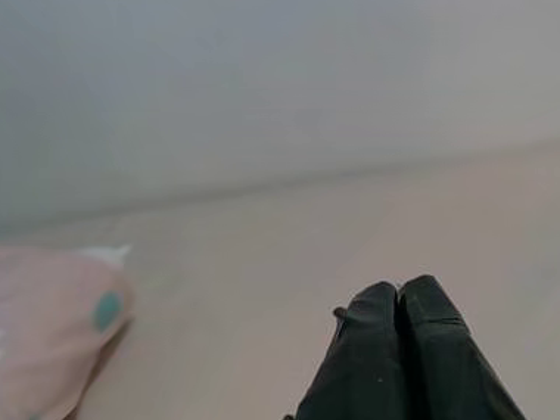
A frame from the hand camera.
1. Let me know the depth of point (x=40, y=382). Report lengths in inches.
22.1
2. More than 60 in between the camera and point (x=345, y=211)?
No
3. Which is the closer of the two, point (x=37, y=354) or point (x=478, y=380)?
point (x=478, y=380)
